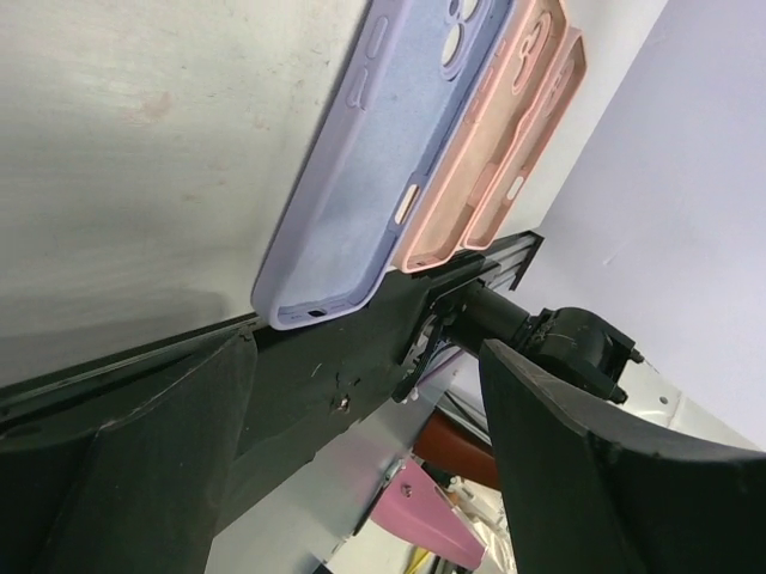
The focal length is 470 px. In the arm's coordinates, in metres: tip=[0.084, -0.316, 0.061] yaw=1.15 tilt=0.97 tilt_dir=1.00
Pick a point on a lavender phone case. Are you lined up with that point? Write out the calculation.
Lavender phone case: pixel (395, 114)
Going straight down, the gripper lands at: (270, 285)
Error right in the image ≈ 0.074 m
Error up in the image ≈ 0.024 m
Image right, in the arm's axes = (cos(yaw), sin(yaw)) = (cos(1.15), sin(1.15)) = (0.408, 0.913)
Image up, in the arm's axes = (-sin(yaw), cos(yaw)) = (-0.913, 0.408)
Move = error right × image right + error up × image up = 0.074 × (0.408, 0.913) + 0.024 × (-0.913, 0.408) = (0.008, 0.077) m
New position = tip + move = (0.084, -0.316) + (0.008, 0.077) = (0.092, -0.239) m
Distance to move = √(0.008² + 0.077²) = 0.077 m
Lined up (within 0.02 m)? 0.077 ≥ 0.02, so no
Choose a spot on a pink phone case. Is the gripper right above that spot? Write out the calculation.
Pink phone case: pixel (535, 144)
Going straight down, the gripper lands at: (270, 285)
Error right in the image ≈ 0.248 m
Error up in the image ≈ -0.105 m (measured in the arm's xy plane; from this camera angle, the point appears above the landing spot)
Image right, in the arm's axes = (cos(yaw), sin(yaw)) = (cos(1.15), sin(1.15)) = (0.408, 0.913)
Image up, in the arm's axes = (-sin(yaw), cos(yaw)) = (-0.913, 0.408)
Move = error right × image right + error up × image up = 0.248 × (0.408, 0.913) + (-0.105) × (-0.913, 0.408) = (0.197, 0.184) m
New position = tip + move = (0.084, -0.316) + (0.197, 0.184) = (0.281, -0.132) m
Distance to move = √(0.197² + 0.184²) = 0.270 m
Lined up (within 0.02 m)? 0.270 ≥ 0.02, so no
